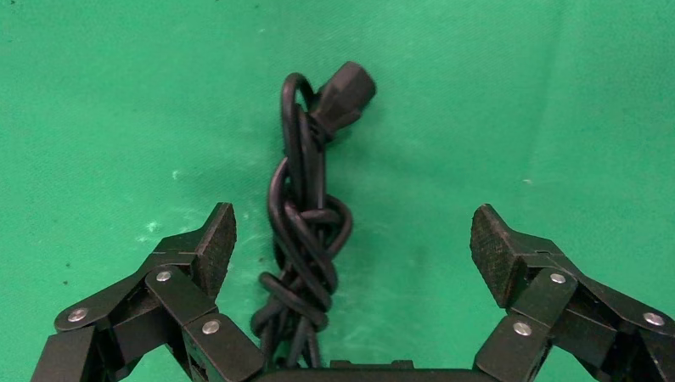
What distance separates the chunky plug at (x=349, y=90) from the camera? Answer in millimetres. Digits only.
183
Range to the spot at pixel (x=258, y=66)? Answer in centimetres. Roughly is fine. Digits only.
20
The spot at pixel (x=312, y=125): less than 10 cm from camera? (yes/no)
no
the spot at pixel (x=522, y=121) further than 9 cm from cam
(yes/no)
yes
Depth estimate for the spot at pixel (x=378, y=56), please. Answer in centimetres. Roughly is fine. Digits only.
21
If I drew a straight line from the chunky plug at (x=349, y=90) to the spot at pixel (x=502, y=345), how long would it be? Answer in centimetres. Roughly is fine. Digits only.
14
